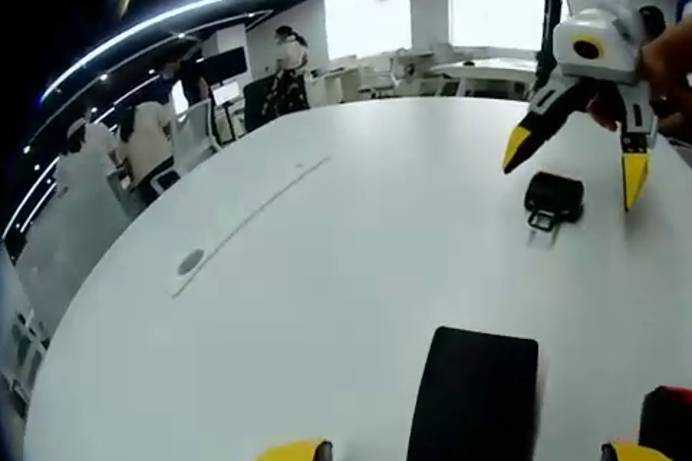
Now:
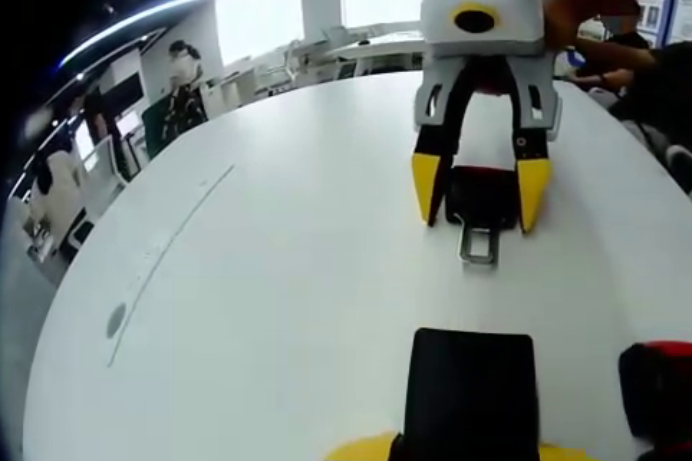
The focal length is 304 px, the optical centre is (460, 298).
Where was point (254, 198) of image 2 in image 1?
[347, 189]
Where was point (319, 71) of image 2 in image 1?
[423, 83]
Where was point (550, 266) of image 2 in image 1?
[603, 302]
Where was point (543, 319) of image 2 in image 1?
[584, 348]
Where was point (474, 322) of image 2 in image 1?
[521, 336]
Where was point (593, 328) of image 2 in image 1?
[629, 366]
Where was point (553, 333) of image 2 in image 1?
[590, 362]
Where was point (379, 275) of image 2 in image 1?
[447, 278]
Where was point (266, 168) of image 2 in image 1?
[361, 165]
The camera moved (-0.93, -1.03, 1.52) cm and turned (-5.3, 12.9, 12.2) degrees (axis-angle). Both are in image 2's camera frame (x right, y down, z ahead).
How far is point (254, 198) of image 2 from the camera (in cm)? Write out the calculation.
Match in image 1: (347, 189)
Lens distortion: too large to triangulate
Depth by eye ≈ 23.2 cm
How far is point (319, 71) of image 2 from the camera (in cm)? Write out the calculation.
Match in image 1: (423, 83)
Lens distortion: too large to triangulate
Depth by eye ≈ 268.7 cm
